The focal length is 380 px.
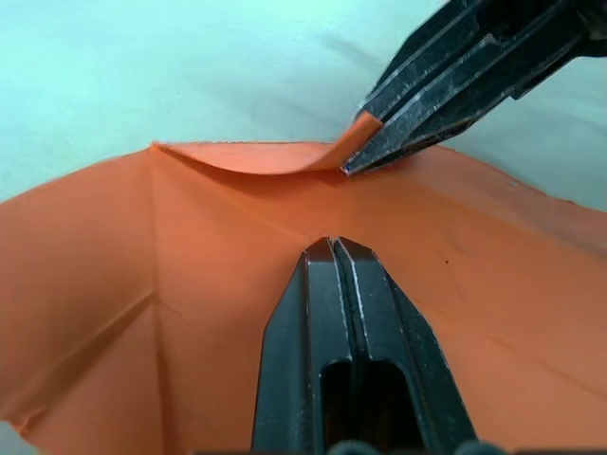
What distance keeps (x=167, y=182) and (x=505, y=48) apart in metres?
0.100

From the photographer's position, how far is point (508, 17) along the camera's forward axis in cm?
9.7

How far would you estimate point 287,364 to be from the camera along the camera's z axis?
0.058 metres

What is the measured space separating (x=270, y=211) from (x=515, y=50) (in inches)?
3.09

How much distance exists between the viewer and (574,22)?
93mm

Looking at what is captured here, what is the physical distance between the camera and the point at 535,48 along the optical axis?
95 millimetres

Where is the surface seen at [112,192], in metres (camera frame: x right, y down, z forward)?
(-0.055, -0.010, 0.106)

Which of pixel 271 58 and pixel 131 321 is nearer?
pixel 131 321

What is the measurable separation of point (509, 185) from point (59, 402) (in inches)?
5.69

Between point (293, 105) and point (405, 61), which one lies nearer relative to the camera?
point (405, 61)

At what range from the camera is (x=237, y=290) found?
9.4cm

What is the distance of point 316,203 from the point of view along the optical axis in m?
0.114

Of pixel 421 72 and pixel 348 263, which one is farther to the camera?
pixel 421 72

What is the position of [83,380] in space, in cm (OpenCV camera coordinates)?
(-4.4, 3.1, 7.4)

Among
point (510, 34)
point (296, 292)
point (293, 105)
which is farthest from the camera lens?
point (293, 105)

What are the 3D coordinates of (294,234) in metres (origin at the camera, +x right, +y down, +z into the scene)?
(-0.003, 0.002, 0.106)

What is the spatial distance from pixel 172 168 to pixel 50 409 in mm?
69

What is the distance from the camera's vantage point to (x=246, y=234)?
0.104m

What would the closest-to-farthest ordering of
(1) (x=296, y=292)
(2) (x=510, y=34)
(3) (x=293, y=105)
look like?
(1) (x=296, y=292) → (2) (x=510, y=34) → (3) (x=293, y=105)

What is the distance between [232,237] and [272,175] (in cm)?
2.6

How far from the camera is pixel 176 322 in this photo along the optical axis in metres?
0.087

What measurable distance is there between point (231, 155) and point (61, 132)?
0.195 feet

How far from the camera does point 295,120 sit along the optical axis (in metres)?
0.142
